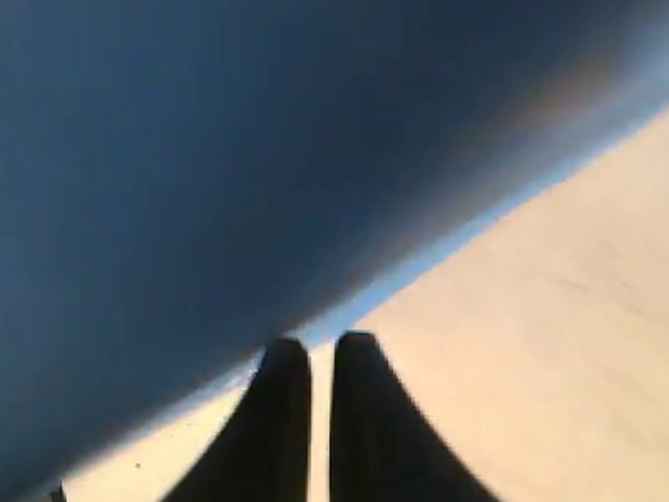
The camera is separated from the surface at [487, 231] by 0.198 meters.
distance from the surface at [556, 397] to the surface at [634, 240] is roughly 0.040 meters
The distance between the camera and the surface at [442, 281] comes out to 0.209 meters.
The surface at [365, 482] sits 0.082 meters from the camera.
